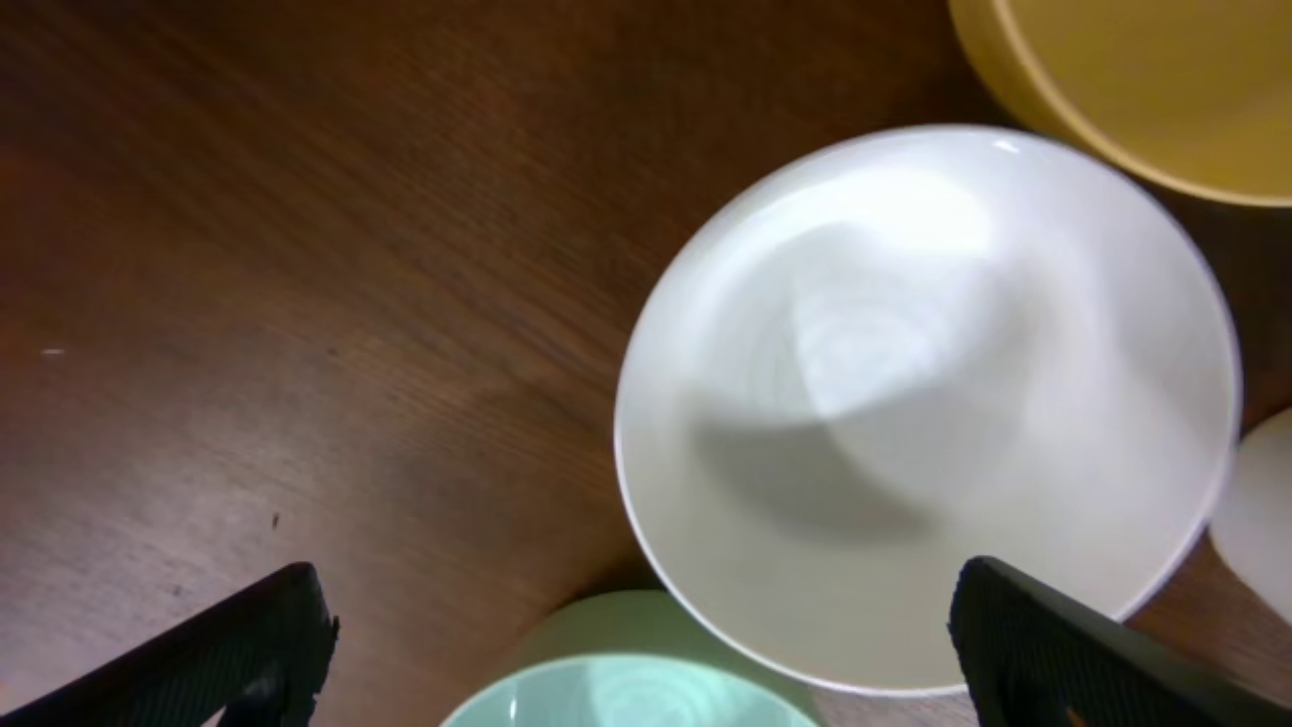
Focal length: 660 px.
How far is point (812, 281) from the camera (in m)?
0.170
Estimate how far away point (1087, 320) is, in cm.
14.1
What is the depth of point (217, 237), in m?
0.182
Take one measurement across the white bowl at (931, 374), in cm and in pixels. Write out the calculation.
Physical size ~ 11.9 cm
Opposite edges: (636, 533), (1211, 277)
Size in the image = sqrt((1211 - 636)**2 + (533 - 277)**2) = 629 px
